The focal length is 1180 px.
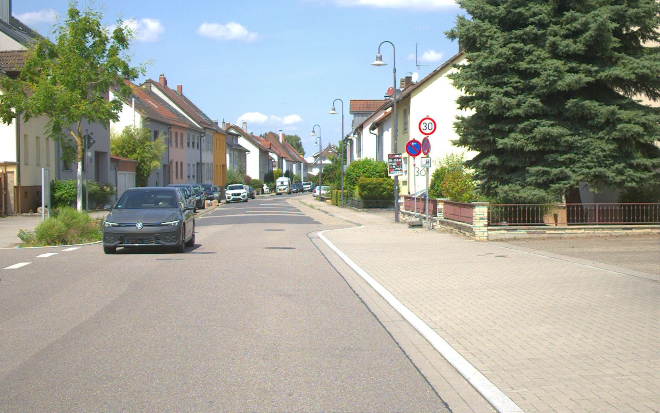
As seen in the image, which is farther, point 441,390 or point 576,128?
point 576,128

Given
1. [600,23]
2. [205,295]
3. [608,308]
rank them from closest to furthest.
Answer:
1. [608,308]
2. [205,295]
3. [600,23]

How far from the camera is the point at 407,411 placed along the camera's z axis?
8115mm

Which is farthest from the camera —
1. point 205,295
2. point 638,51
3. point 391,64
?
point 391,64

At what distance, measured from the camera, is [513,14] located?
1230 inches

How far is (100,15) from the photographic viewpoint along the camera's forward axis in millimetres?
34519

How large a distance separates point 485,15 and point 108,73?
11.7 meters

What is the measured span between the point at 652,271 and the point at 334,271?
5410mm

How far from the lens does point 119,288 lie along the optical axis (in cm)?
1755

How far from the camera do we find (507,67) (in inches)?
1239

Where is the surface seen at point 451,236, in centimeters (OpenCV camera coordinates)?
(345, 96, 3287)

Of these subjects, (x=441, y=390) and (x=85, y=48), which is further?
(x=85, y=48)

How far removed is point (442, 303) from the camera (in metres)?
15.1

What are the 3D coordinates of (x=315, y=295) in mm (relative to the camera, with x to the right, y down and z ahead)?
(-168, 1287, 16470)

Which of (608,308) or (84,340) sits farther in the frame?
(608,308)

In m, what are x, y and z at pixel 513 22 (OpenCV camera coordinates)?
(5.03, -4.83, 31.88)

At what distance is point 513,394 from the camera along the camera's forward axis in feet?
28.5

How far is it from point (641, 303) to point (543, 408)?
258 inches

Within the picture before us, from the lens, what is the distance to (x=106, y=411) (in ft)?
26.0

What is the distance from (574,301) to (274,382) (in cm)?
648

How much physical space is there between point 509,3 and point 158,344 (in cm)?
2233

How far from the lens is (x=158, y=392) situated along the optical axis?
870 cm

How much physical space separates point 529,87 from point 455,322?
62.2 ft
